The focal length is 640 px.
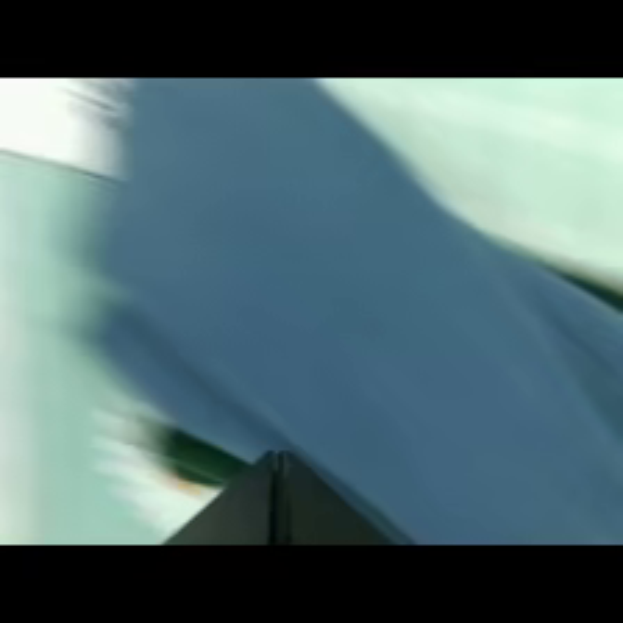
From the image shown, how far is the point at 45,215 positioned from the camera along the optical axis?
0.475m

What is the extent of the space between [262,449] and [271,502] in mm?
263

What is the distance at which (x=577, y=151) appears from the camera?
15.48 inches

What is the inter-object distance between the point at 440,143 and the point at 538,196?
6.9 centimetres

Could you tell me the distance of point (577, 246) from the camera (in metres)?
0.396

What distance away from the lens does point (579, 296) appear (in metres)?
0.377

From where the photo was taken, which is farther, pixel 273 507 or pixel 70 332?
pixel 70 332

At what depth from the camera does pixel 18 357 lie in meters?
0.506

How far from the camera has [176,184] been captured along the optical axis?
43.1 centimetres

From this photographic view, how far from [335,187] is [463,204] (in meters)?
0.083

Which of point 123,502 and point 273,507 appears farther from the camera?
point 123,502

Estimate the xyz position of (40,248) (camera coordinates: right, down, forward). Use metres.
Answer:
(-0.173, -0.073, 0.478)

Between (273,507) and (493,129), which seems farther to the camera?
(493,129)

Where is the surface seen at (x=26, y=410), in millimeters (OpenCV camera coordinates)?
(-196, 51, 511)

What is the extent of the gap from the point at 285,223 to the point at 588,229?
18.7cm

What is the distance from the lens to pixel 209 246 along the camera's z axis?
16.79 inches

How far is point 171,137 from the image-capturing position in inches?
16.97

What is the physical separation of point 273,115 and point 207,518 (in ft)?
1.081

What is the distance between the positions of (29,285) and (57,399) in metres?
0.091

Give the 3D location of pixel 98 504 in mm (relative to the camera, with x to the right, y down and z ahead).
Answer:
(-138, 127, 511)

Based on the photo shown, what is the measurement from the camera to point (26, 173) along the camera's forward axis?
1.560 feet
